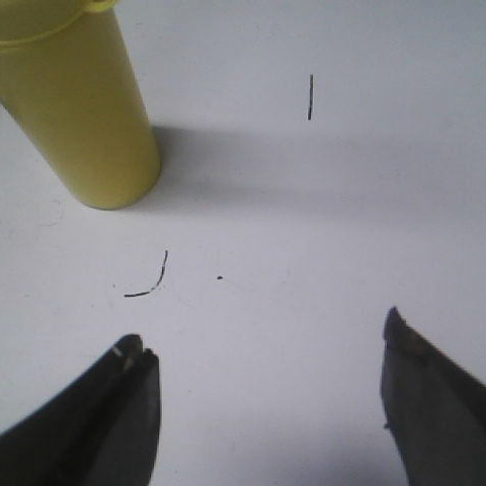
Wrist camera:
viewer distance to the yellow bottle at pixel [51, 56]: 19.3cm
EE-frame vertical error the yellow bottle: 6.6cm up
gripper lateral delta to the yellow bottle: 8.3cm left
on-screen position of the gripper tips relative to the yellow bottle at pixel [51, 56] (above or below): below
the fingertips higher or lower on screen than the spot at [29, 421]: higher
